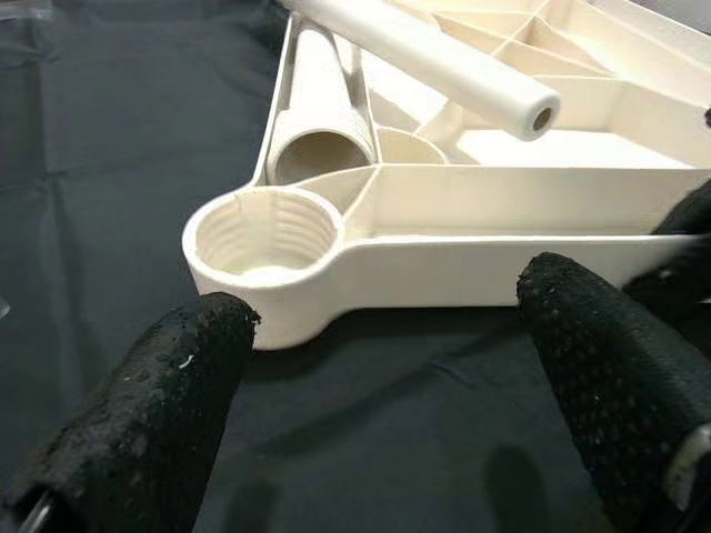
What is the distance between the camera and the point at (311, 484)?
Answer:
~0.156 meters
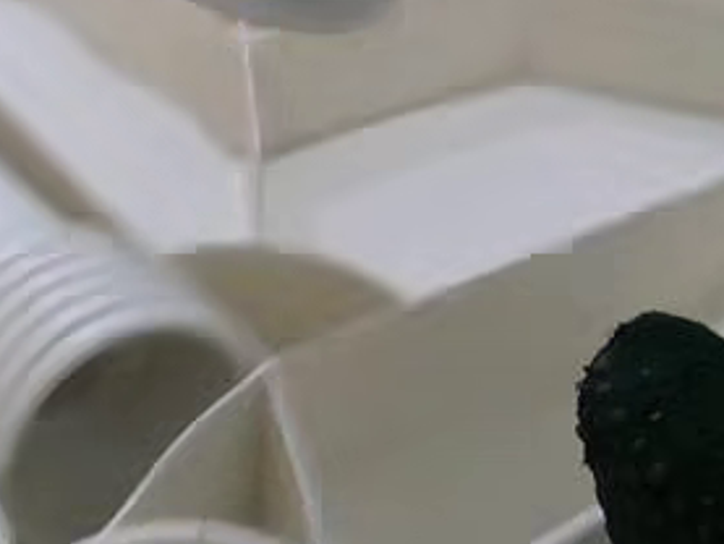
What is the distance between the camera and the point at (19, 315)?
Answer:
~0.149 meters
